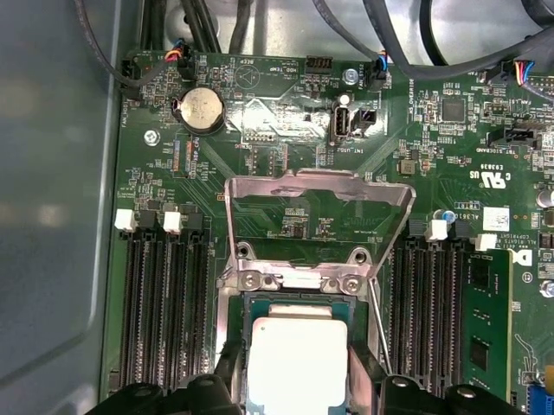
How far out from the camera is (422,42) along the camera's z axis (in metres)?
0.183

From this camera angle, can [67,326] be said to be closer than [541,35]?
Yes

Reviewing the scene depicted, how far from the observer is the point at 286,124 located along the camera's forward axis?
16.6 cm

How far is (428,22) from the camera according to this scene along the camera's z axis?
6.83 inches

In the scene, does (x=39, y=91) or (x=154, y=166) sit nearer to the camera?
(x=39, y=91)

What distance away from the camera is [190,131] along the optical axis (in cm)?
16.5

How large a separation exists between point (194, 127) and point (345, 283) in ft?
0.330

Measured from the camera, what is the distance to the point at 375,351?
6.27 inches

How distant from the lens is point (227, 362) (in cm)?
12.8

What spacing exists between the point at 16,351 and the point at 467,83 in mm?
217

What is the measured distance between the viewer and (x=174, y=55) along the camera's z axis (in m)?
0.147

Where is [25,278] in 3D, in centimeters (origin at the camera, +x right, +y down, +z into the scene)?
(-8.1, 2.2, 11.0)

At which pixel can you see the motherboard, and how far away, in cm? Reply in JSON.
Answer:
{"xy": [260, 130], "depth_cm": 16.6}

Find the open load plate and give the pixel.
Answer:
[316, 181]

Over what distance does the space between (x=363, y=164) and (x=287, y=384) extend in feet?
0.351

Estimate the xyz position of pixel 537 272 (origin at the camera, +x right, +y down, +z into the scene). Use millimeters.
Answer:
(127, 30, 165)

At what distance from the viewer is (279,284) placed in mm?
160

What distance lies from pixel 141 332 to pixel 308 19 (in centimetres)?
18.0
